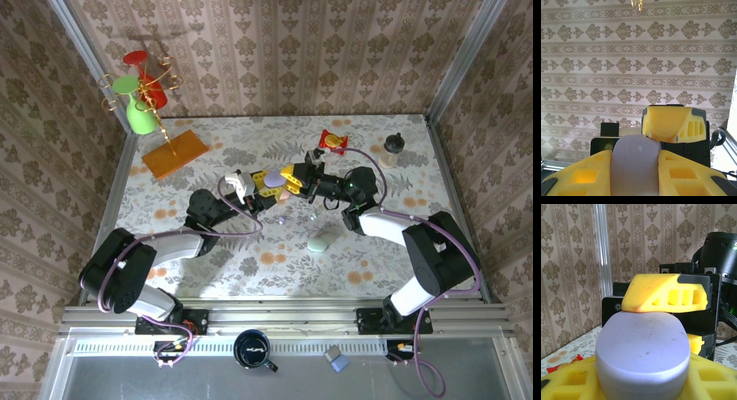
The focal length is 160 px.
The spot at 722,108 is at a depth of 697 millimetres.
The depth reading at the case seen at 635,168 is 79 millimetres.
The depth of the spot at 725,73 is 659 millimetres.
